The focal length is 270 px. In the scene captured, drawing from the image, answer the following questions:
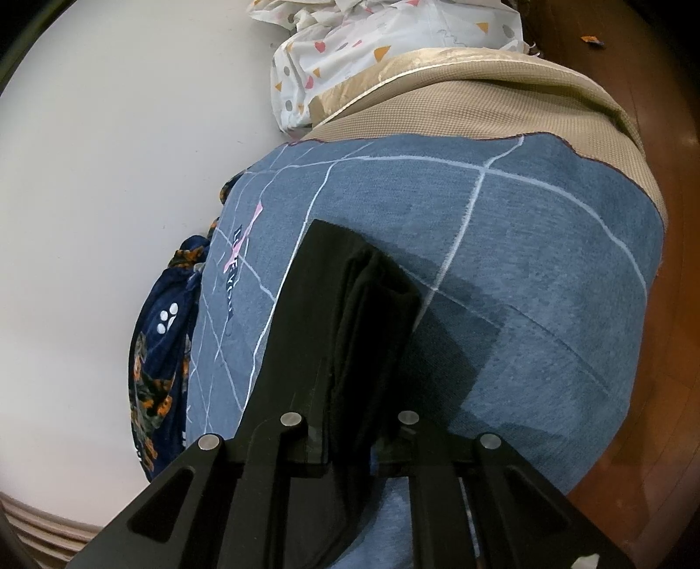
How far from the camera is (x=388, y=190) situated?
0.440ft

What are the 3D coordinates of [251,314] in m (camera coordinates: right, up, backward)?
(-0.093, -0.016, -0.248)

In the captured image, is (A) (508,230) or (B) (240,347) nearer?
(A) (508,230)

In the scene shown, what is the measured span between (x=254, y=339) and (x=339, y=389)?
172 millimetres

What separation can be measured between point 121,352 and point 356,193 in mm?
742

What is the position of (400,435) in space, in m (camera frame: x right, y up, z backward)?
(0.017, -0.045, -0.078)

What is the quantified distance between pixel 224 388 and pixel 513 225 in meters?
0.324

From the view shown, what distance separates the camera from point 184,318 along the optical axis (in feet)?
1.609

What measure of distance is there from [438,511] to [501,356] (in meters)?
0.055

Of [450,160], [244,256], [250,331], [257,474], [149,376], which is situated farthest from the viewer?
[149,376]

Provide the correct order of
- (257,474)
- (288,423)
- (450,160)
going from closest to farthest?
(257,474), (288,423), (450,160)

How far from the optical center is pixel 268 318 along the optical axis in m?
0.215

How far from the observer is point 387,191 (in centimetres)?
13.5

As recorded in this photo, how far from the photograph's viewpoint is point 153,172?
456 mm

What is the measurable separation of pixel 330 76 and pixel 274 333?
45.3cm

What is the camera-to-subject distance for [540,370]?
2.71 inches

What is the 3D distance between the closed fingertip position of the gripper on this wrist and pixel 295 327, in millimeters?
50

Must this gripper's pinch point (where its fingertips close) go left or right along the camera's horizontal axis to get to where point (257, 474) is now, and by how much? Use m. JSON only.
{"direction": "left", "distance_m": 0.025}

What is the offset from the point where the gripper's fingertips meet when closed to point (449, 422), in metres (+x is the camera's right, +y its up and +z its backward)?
(0.037, -0.011, 0.040)

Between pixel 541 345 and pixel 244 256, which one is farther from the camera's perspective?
pixel 244 256

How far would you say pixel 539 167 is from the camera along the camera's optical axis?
7.8 cm

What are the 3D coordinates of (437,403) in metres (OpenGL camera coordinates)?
(0.035, -0.041, -0.094)

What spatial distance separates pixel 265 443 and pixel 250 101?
0.741 meters

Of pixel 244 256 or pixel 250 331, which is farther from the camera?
pixel 244 256

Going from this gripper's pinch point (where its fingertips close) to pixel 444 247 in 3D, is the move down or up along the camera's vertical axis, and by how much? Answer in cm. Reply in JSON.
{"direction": "up", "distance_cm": 5.7}

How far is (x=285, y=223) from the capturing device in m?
0.221

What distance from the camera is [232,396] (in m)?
0.264
